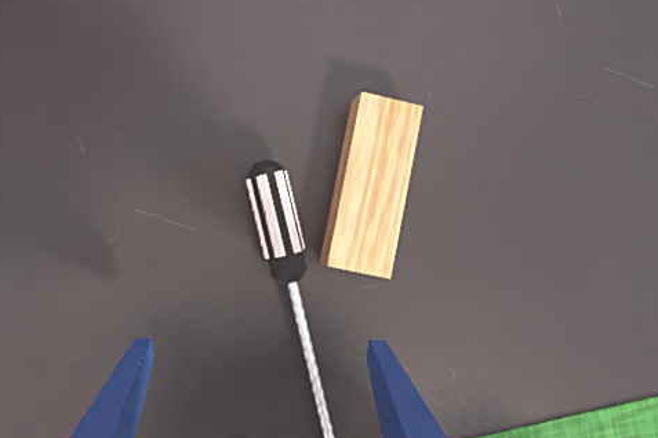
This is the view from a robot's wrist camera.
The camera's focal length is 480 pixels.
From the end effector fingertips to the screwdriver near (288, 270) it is 1 inch.
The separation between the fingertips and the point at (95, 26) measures 5 inches.
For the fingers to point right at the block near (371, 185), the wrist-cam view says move up.
